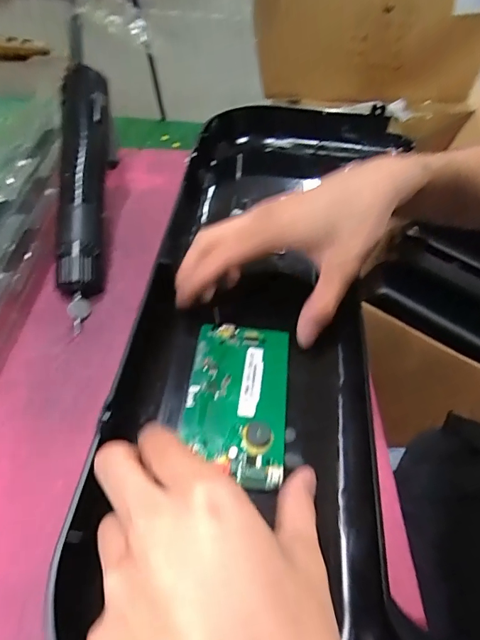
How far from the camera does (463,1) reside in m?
0.948

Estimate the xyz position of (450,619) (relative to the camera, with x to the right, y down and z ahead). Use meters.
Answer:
(0.141, 0.201, 0.297)

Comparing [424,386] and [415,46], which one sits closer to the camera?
[424,386]

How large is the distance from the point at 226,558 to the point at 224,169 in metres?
0.378

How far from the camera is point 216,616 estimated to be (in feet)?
0.441

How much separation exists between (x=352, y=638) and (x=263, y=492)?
73mm

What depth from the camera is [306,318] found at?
29.4 cm

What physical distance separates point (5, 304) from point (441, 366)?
56.2cm

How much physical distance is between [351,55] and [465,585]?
105.8cm

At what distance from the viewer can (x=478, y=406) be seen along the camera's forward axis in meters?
0.612

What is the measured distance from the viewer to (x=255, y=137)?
45.5 centimetres

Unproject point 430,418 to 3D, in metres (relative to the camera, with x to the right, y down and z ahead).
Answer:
(0.276, 0.143, 0.641)

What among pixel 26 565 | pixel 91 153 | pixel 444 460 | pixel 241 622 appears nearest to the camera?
pixel 241 622

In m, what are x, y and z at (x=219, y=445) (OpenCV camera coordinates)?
(-0.012, 0.071, 0.252)

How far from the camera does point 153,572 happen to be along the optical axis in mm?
145

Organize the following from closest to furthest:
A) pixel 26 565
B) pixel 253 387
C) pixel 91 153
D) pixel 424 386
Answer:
pixel 26 565
pixel 253 387
pixel 91 153
pixel 424 386

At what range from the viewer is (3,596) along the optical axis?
212 mm

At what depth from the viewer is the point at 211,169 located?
0.426 meters

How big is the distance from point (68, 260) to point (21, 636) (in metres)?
0.220

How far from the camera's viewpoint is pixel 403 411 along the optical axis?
65.4 centimetres

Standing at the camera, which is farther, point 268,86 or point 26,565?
point 268,86

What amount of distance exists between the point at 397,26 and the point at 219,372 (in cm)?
102.1

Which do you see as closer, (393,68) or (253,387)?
(253,387)
